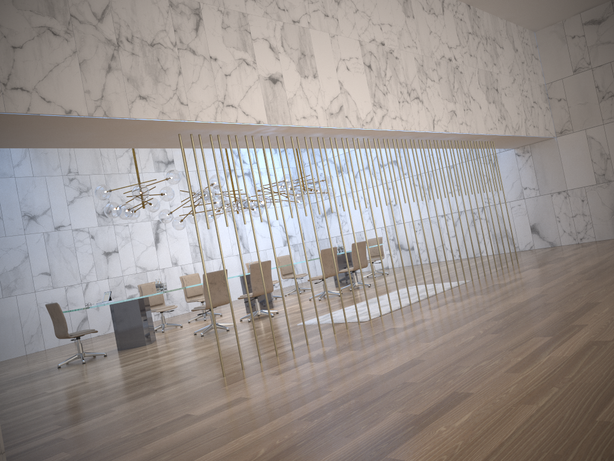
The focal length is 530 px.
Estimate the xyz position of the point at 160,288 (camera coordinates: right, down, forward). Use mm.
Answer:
(-2610, 1030, 9468)

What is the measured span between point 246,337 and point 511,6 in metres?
8.24

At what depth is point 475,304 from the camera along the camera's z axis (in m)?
6.64

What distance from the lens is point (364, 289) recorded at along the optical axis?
6.97 m

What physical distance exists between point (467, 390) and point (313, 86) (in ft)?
13.9

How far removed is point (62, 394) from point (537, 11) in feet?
36.4

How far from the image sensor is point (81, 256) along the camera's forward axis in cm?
1216

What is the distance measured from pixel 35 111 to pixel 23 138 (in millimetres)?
707

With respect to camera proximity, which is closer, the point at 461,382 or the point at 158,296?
the point at 461,382

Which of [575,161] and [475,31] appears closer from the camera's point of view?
[475,31]

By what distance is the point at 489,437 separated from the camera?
104 inches

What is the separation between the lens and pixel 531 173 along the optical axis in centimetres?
1276

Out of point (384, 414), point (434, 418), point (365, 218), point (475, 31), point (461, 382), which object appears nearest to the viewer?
point (434, 418)

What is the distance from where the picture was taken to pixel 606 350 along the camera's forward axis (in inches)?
146

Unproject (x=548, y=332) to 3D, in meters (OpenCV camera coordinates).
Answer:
(2.05, 0.87, 4.51)

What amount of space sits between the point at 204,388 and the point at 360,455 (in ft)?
8.21

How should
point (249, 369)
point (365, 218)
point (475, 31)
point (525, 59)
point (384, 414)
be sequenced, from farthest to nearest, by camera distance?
point (365, 218) → point (525, 59) → point (475, 31) → point (249, 369) → point (384, 414)

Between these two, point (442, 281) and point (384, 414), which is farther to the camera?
point (442, 281)

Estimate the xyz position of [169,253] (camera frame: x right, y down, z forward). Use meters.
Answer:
(-3.56, 0.60, 13.77)

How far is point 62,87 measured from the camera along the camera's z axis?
4267mm

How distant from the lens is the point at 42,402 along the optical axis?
5706 millimetres

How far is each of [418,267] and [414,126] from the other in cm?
691

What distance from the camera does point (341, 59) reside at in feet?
22.8
